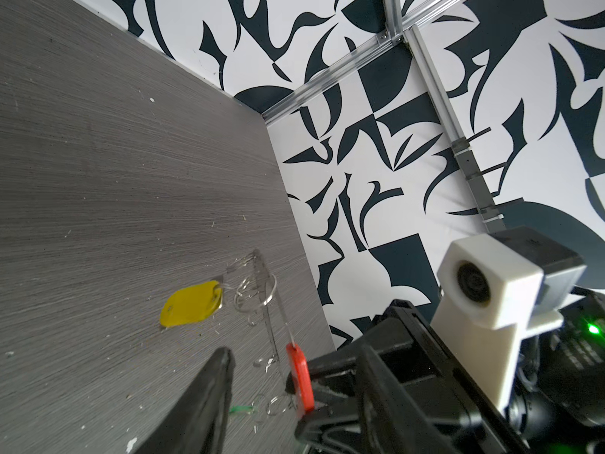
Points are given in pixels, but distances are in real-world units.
Tell me the distance between pixel 285,293 and pixel 38,38. A rough figure will do.
525 mm
Report the point-to-point distance between pixel 506,196 and pixel 363,380. A rough figure will do.
685 mm
For pixel 38,38 and pixel 285,293, which is farther from the camera?
pixel 285,293
the depth at pixel 76,372? A rough figure will do.
223 mm
Can you tell how far pixel 363,380 is from the camera? A rough figure will do.
86 mm
